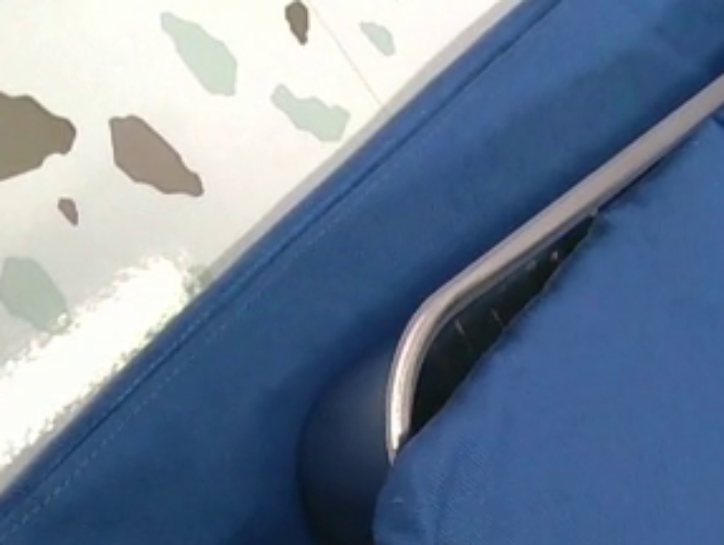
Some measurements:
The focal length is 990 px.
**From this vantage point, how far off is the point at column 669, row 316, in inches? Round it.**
around 9 in

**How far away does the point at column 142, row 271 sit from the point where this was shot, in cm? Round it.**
around 19 cm

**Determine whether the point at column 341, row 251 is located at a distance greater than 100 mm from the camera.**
yes

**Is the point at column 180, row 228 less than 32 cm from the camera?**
yes

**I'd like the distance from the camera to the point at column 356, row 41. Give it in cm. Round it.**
around 24 cm

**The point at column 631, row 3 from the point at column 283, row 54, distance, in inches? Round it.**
around 5 in

